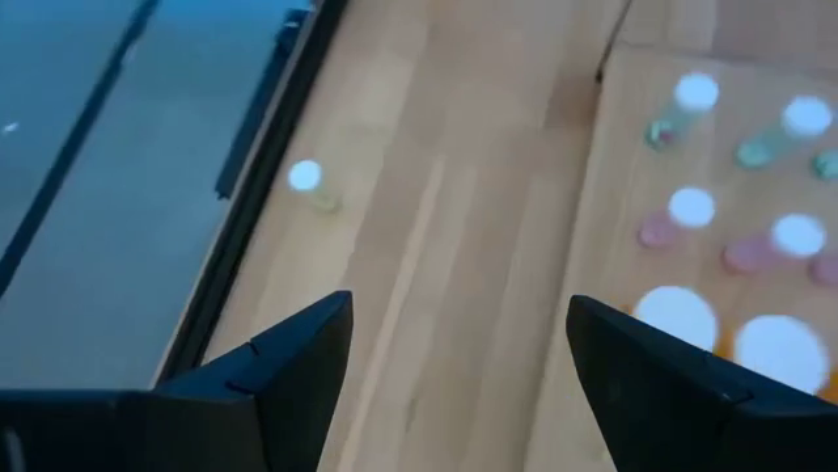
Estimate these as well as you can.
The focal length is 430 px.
Prompt: how much do we shift the wrist sideways to center the fingers on the pink bottle seen at (792, 241)
Answer in a sentence.
Response: It comes to 22 centimetres to the right.

Prompt: The pink bottle seen at (792, 241): still ahead of the fingertips after they advance 20 centimetres in the direction they face? Return a boolean.
Response: False

